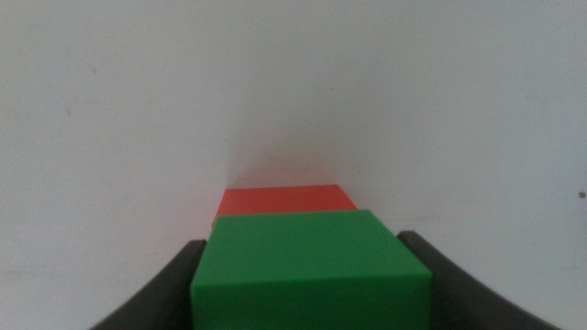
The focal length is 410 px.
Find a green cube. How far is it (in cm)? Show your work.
Location: (303, 270)
Edges: (197, 269), (426, 269)
Size in pixels = 426 - 197 = 229 px
Physical size: about 5.1 cm
Distance = focal length * physical size / size in pixels = 410 * 5.1 / 229 = 9.1 cm
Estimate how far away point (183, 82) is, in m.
0.17
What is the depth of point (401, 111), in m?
0.18
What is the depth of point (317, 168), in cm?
18.1
